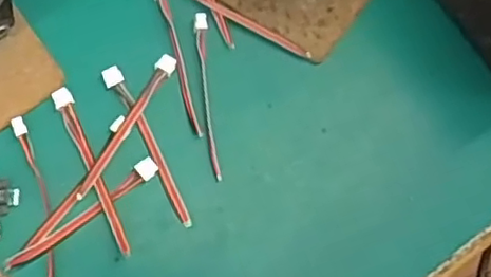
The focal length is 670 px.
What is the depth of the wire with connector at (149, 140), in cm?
29.1
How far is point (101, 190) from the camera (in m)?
0.28
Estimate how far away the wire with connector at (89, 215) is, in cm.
27.6
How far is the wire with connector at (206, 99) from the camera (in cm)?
30.0
